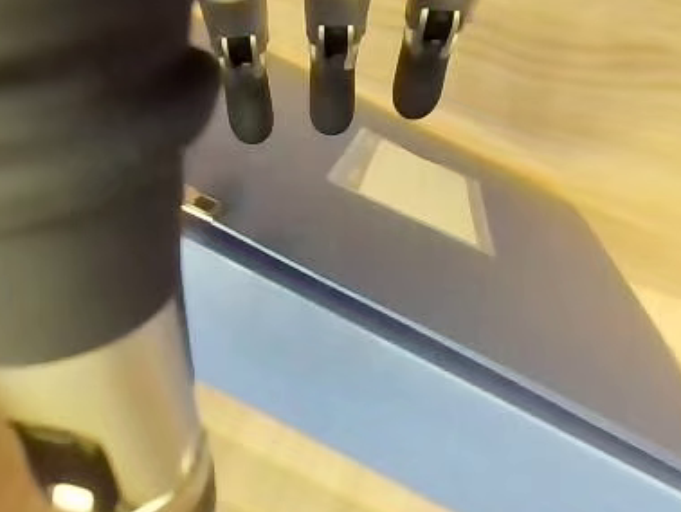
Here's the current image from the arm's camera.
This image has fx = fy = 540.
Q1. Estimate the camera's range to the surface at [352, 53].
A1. 153 mm or so.

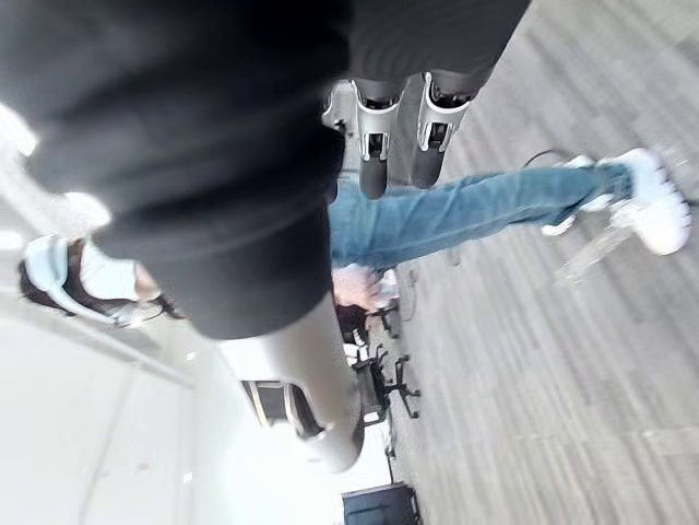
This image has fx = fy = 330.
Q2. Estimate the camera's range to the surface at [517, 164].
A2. 1110 mm or so.

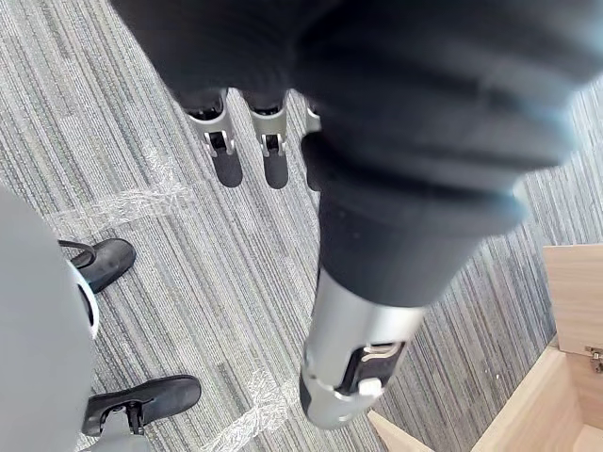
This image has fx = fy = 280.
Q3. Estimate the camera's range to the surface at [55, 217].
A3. 458 mm or so.

